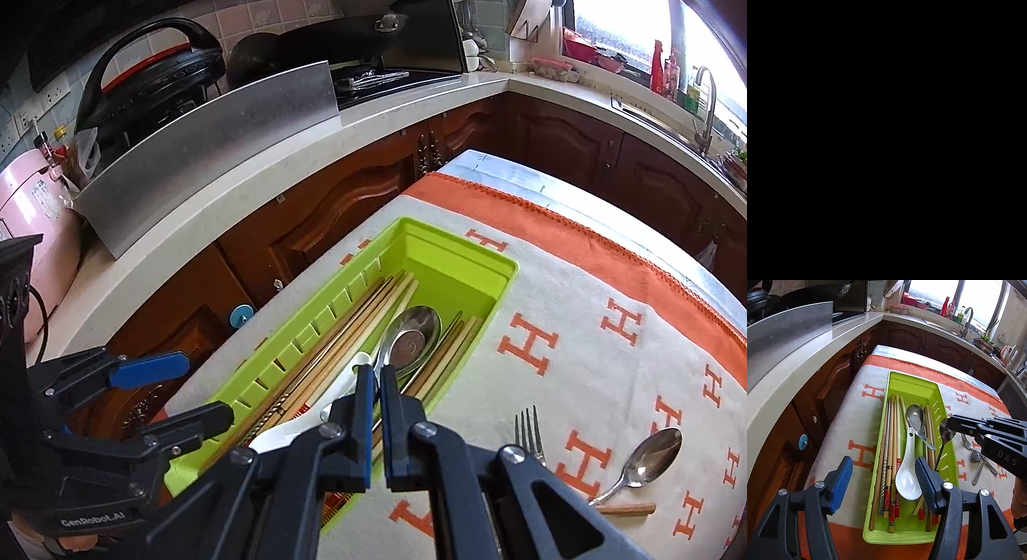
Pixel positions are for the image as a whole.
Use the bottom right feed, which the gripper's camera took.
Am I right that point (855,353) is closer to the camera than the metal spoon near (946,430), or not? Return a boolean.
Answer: false
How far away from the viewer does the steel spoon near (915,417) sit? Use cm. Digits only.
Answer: 25.2
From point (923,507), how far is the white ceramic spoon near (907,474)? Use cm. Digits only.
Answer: 5.7
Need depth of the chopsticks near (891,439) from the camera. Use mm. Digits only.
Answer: 214
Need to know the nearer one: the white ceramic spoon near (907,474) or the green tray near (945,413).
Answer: white ceramic spoon
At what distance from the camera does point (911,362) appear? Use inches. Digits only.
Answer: 16.5
